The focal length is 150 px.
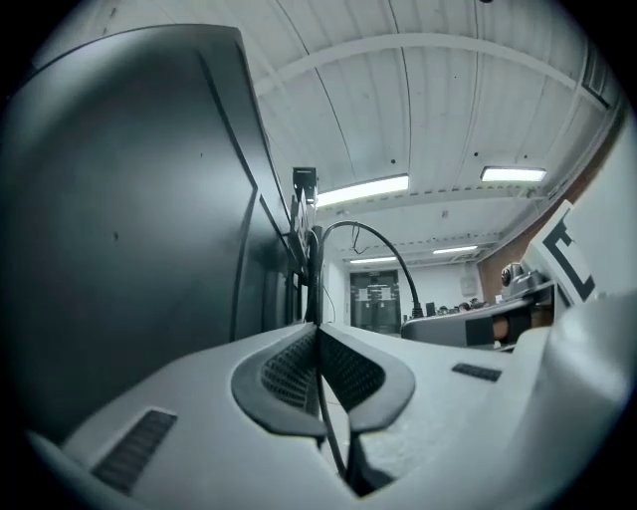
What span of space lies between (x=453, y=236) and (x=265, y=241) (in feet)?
15.33

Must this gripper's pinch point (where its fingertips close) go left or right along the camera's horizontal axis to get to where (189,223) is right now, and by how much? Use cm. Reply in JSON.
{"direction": "left", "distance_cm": 13.5}

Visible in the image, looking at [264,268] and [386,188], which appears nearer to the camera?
[264,268]

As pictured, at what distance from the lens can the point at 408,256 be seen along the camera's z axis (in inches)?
163.34

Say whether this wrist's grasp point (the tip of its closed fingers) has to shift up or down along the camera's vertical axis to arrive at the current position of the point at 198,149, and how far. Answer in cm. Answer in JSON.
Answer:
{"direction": "up", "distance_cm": 16.7}

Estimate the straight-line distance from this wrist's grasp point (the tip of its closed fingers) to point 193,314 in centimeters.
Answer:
13.3

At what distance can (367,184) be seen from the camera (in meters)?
1.49

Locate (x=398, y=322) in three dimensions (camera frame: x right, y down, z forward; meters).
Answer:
(2.597, 2.206, 4.204)

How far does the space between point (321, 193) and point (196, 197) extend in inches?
65.95

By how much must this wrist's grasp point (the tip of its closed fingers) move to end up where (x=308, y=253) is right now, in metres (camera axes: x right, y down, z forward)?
(-0.036, -0.052, 0.352)

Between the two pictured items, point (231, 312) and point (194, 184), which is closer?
point (194, 184)

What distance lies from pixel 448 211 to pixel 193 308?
11.738 feet

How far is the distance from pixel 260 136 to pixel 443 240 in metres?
4.75

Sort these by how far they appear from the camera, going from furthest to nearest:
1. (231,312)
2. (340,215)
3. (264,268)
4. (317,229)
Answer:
(340,215), (317,229), (264,268), (231,312)

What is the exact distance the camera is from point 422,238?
11.228 ft

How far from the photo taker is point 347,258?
446.2 cm

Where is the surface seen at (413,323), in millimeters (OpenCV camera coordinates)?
(77, 56, 101)

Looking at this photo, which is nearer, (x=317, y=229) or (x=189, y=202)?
(x=189, y=202)

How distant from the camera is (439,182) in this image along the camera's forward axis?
1.75m

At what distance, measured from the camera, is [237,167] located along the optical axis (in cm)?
20.6

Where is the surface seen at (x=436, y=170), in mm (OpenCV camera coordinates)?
(1621, -1120, 1573)

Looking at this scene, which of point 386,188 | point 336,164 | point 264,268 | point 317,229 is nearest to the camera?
point 264,268

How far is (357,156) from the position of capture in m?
1.60

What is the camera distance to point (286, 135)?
4.547ft

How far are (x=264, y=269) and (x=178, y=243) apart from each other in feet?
0.75

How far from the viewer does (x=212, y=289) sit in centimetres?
15.5

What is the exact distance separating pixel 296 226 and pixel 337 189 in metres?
1.49
